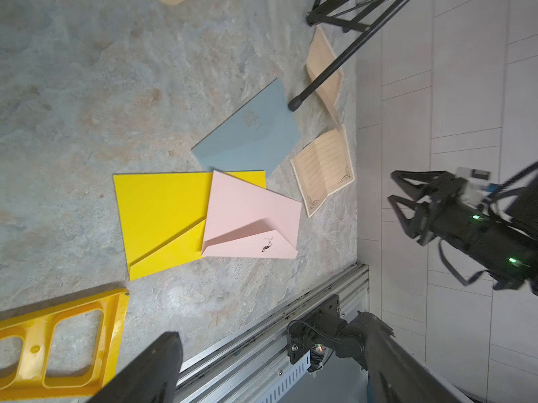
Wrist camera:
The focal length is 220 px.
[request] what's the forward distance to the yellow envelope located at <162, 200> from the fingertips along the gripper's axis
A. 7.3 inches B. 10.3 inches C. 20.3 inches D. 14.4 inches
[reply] A. 7.3 inches
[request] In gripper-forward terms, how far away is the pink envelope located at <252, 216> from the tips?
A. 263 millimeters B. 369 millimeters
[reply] A. 263 millimeters
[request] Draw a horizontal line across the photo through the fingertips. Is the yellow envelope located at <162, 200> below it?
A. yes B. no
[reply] B. no
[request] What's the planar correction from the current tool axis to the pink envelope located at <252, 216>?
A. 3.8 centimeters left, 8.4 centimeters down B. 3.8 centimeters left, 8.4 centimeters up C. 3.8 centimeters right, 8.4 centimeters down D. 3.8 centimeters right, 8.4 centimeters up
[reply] A. 3.8 centimeters left, 8.4 centimeters down
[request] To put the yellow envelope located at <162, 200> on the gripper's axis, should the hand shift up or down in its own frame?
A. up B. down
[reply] B. down
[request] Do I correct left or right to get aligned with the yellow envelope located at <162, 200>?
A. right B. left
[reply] B. left
